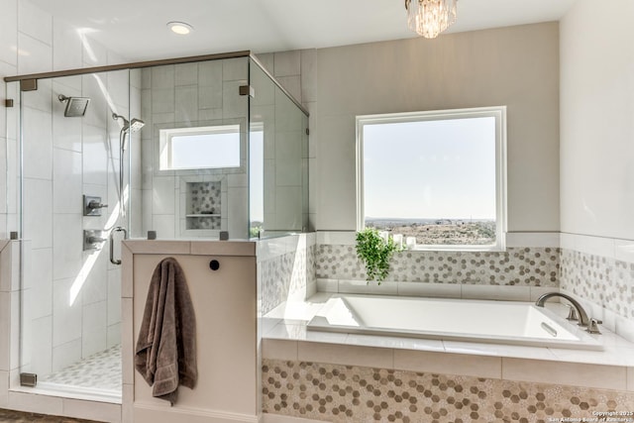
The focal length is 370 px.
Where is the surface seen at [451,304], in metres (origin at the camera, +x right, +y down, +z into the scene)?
(0.99, 0.69, 2.70)

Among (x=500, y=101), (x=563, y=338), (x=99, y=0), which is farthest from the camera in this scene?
(x=500, y=101)

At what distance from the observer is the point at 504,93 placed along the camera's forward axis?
2.73 metres

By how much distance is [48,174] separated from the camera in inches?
95.3

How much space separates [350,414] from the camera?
1.89 m

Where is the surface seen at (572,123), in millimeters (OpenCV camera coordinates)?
(1727, -597, 2480)

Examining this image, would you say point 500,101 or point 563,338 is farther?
point 500,101

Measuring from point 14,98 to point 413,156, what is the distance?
8.98 feet

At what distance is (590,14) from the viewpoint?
2229 millimetres

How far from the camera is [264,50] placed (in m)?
3.07

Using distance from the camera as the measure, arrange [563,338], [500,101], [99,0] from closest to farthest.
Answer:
[563,338] → [99,0] → [500,101]

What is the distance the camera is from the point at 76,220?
8.61 feet

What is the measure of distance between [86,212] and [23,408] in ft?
4.15

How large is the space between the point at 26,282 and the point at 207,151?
1435 millimetres

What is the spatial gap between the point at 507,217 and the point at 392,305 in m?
1.08

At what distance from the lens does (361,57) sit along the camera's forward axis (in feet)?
9.77

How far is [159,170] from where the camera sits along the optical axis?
2.04m

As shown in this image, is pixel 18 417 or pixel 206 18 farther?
pixel 206 18

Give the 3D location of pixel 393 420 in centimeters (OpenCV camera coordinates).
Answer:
(38, 104, 183)

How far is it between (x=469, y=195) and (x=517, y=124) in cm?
62

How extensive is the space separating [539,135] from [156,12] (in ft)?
9.29

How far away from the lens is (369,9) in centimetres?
247

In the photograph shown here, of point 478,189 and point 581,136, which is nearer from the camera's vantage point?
point 581,136
